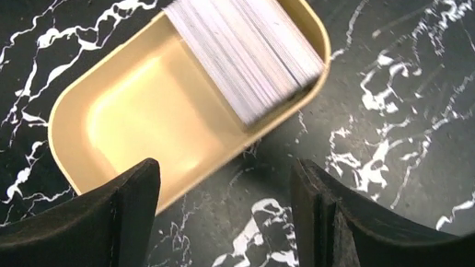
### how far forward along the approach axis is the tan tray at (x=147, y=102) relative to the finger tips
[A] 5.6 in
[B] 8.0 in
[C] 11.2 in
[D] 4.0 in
[D] 4.0 in

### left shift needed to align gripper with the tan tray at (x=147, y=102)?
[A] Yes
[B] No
[A] Yes

